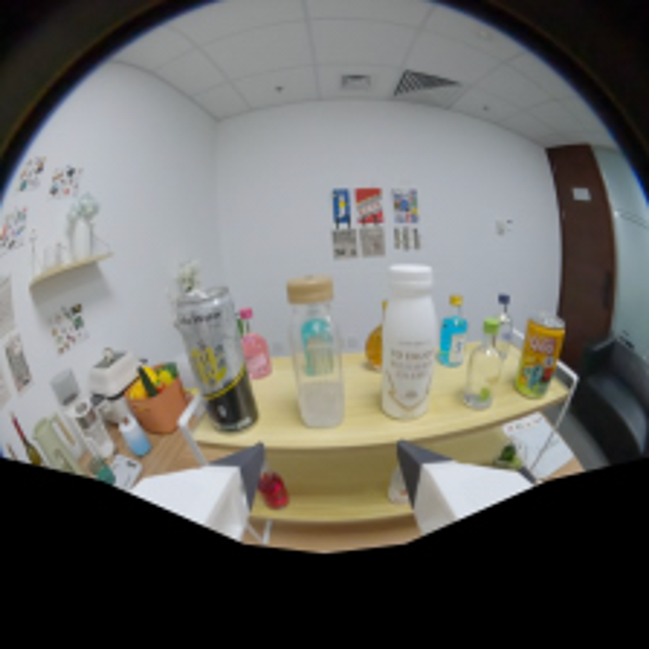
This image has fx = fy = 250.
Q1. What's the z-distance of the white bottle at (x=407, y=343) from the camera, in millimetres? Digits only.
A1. 210

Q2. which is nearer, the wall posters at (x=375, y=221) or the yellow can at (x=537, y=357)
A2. yellow can

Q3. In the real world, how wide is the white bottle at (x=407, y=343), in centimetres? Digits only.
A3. 4.8

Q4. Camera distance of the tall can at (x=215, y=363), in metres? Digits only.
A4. 0.207

